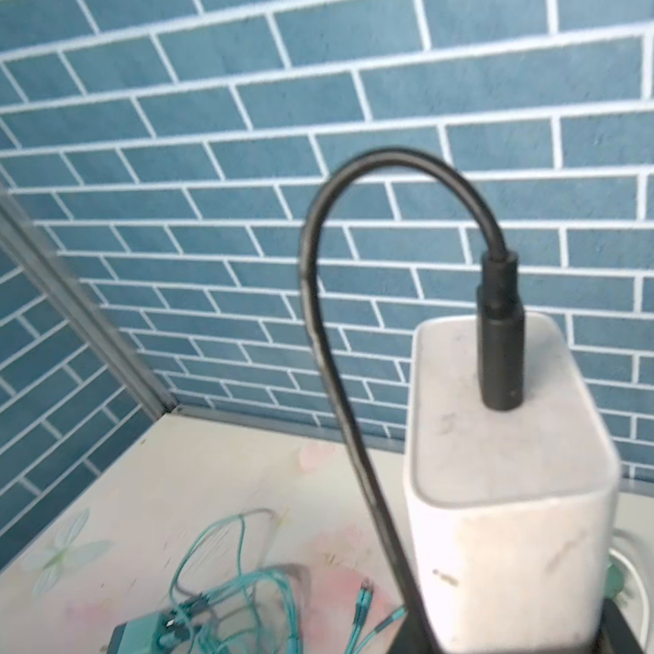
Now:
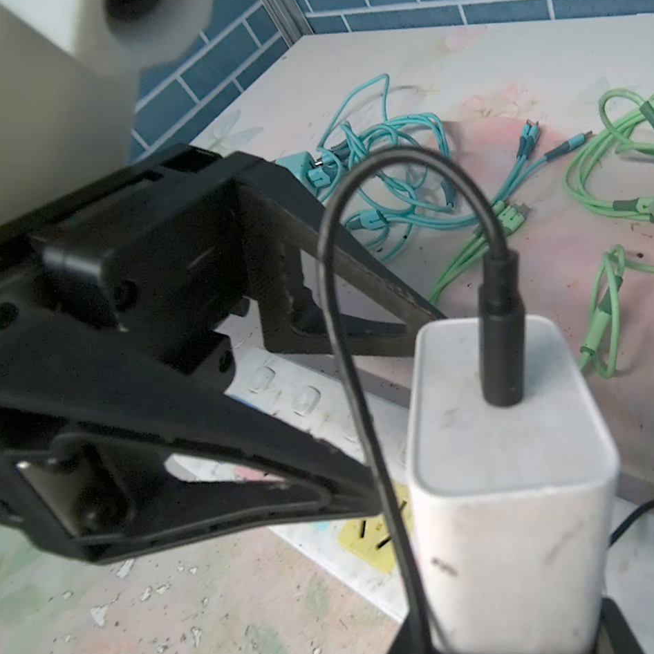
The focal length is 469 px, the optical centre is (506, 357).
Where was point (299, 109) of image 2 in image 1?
[155, 521]
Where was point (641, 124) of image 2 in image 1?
hidden
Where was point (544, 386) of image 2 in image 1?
moved
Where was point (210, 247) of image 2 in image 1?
out of view
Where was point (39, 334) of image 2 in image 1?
out of view
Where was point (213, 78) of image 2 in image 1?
[61, 465]
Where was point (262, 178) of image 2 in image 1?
moved
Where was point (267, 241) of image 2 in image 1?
out of view
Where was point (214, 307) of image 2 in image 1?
out of view
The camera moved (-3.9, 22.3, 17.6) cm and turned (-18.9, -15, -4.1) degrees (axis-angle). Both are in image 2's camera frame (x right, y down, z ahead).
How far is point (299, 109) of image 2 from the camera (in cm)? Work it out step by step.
Match in image 1: (155, 521)
Lens distortion: small, but non-square pixels can throw off triangulation
Depth by eye ≈ 55.1 cm
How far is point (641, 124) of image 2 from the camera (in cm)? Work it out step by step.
Match in image 1: hidden, so can't triangulate
Depth by eye ≈ 35.4 cm
